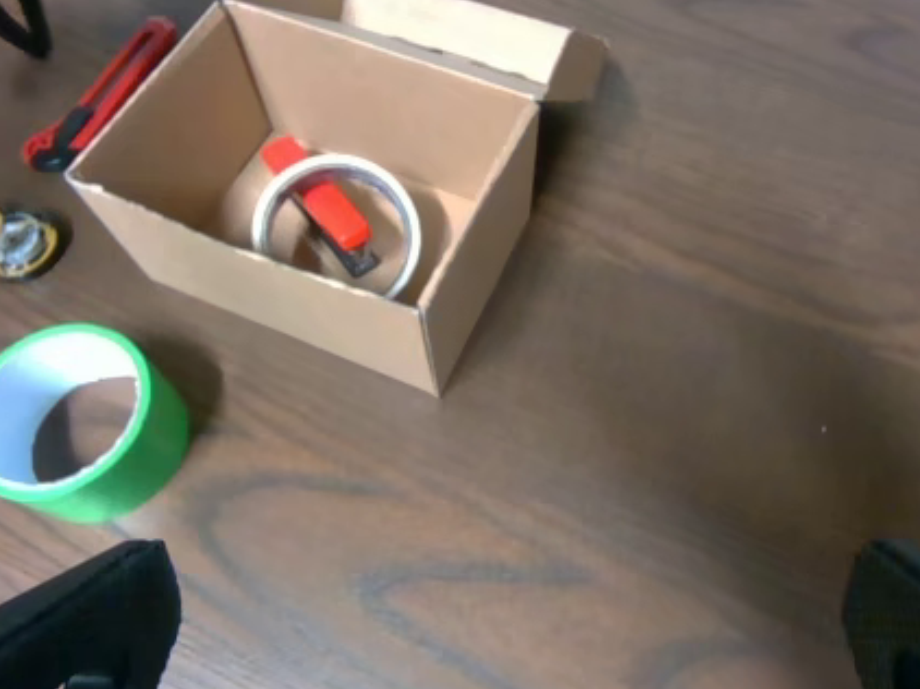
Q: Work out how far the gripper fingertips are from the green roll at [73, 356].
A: My estimate: 0.355 m.
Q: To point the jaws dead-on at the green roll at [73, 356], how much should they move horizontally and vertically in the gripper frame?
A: You'd move 0.228 m to the left and 0.092 m down.
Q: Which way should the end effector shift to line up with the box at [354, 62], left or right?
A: Left for the box at [354, 62].
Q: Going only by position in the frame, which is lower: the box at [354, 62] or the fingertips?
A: The fingertips are lower in the frame.
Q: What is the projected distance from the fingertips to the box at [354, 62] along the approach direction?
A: 0.344 m in the pointing direction.
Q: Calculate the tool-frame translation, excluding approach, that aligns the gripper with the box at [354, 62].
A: To center the box at [354, 62] on the tool axis, the gripper moves 0.086 m to the left and 0.047 m up.
